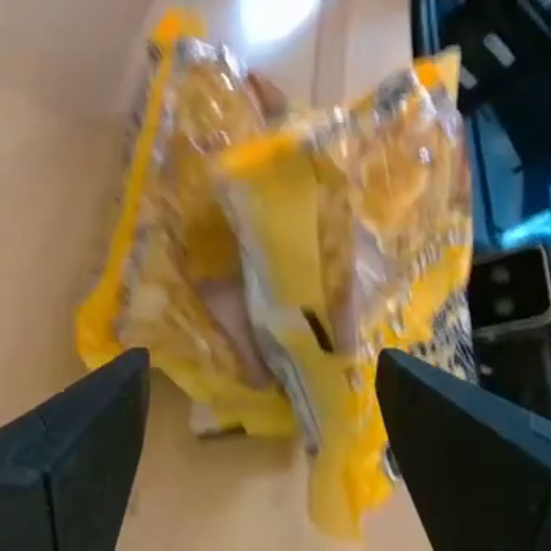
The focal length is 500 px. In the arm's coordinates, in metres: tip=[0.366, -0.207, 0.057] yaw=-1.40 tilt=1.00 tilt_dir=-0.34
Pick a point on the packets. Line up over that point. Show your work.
Packets: at (288, 276)
Spot straight below the gripper: (128, 415)
Offset right in the picture ≈ 0.012 m
Offset up in the picture ≈ 0.027 m
Picture right, in the arm's axes = (cos(yaw), sin(yaw)) = (cos(-1.40), sin(-1.40)) = (0.170, -0.985)
Picture up, in the arm's axes = (-sin(yaw), cos(yaw)) = (0.985, 0.170)
Move = offset right · picture right + offset up · picture up = 0.012 · (0.170, -0.985) + 0.027 · (0.985, 0.170) = (0.029, -0.007) m
New position = tip + move = (0.366, -0.207) + (0.029, -0.007) = (0.395, -0.214) m
Distance to move = √(0.029² + (-0.007)²) = 0.030 m
Lined up to begin with (within 0.02 m)? 0.030 ≥ 0.02, so no
